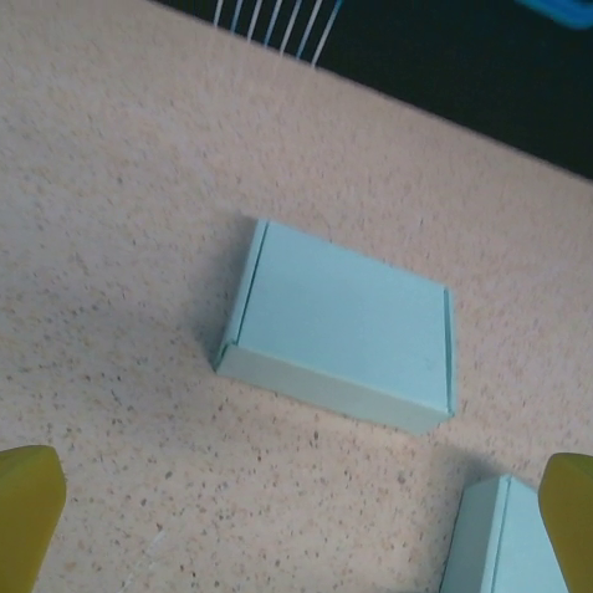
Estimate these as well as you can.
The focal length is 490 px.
[request] If we only count the gripper's forward direction, how far is the pale blue box at (337, 330) from the fingertips?
[reply] ~19.8 cm
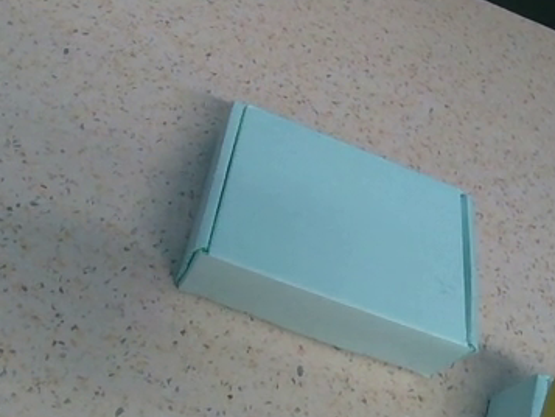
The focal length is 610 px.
[request] If we only count the gripper's forward direction, how far is the pale blue box at (321, 237) from the fingertips?
[reply] ~19.6 cm
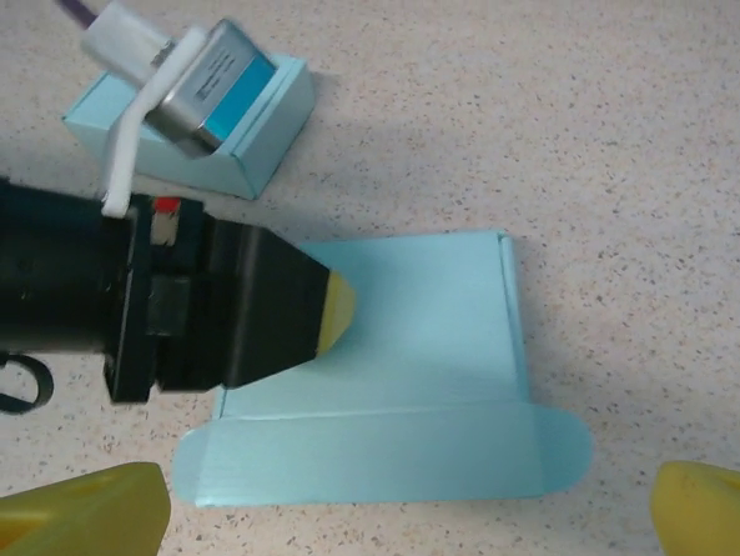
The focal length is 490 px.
[request] If we only count the gripper's forward direction, how far is the box at (240, 169) from the fingertips?
[reply] ~26.3 cm
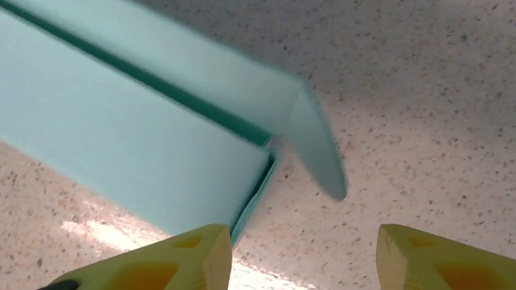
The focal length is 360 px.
[request] If we only count the gripper's forward direction, how far is the box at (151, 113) from the fingertips?
[reply] ~4.7 cm
